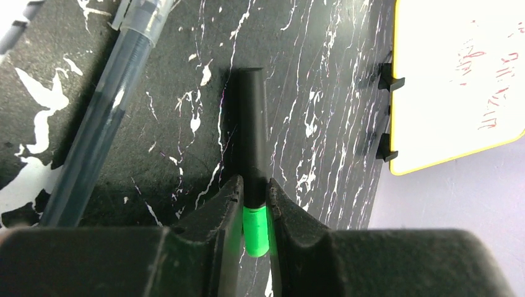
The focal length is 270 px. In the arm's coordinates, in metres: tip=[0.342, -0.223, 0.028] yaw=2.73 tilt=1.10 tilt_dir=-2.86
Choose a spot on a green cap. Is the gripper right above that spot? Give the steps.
Green cap: pixel (254, 216)
Where the gripper would land: (253, 182)
Error right in the image ~ -0.002 m
Error up in the image ~ -0.020 m
Image right, in the arm's axes = (cos(yaw), sin(yaw)) = (cos(2.73), sin(2.73)) = (-0.916, 0.400)
Image up, in the arm's axes = (-sin(yaw), cos(yaw)) = (-0.400, -0.916)
Move = error right * image right + error up * image up = -0.002 * (-0.916, 0.400) + (-0.020) * (-0.400, -0.916) = (0.010, 0.018) m
Goal = tip + move = (0.342, -0.223) + (0.010, 0.018) = (0.352, -0.205) m
Distance to move = sqrt(0.010**2 + 0.018**2) = 0.021 m
Lined up (within 0.02 m)? 0.021 >= 0.02, so no
